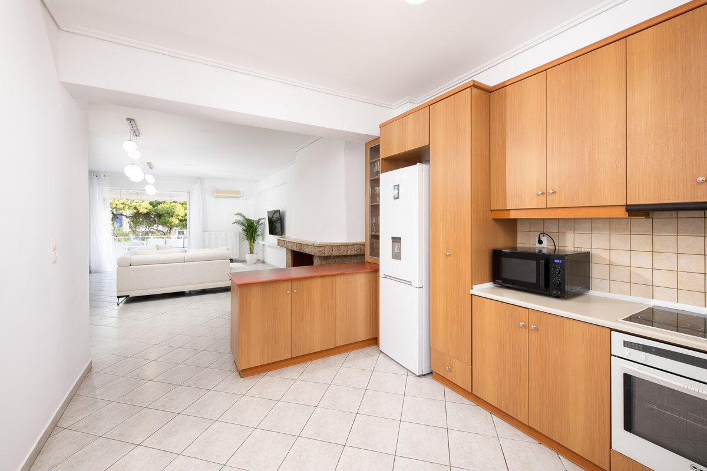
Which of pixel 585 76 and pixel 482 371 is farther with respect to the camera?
pixel 482 371

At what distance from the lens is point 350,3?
1.87 m

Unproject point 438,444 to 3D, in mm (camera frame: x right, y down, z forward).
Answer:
(509, 1248, 1801)

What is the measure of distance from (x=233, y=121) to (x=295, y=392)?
2.47 meters

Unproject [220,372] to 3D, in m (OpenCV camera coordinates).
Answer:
(-1.20, 1.23, 2.71)

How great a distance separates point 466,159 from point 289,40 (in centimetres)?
159

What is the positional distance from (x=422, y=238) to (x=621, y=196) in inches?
50.4

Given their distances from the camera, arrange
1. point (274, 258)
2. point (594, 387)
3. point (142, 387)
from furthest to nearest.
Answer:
1. point (274, 258)
2. point (142, 387)
3. point (594, 387)

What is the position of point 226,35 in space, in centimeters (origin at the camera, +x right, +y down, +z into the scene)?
(-93, -146, 220)

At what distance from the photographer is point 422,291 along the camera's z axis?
2570 mm

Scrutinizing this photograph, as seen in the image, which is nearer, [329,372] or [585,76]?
[585,76]

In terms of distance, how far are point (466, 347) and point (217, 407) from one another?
187 cm

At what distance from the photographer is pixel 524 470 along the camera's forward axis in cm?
159

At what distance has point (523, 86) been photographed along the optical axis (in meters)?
2.07

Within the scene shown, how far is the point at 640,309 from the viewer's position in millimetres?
1664

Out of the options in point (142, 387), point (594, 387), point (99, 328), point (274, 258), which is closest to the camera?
point (594, 387)

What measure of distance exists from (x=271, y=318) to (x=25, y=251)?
164cm

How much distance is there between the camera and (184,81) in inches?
95.5

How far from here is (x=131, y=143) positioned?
3934 millimetres

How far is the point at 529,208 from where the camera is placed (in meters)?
2.05

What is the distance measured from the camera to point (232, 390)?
2.42 meters

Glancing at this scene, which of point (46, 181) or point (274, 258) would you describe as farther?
point (274, 258)

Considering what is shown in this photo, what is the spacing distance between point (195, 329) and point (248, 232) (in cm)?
568
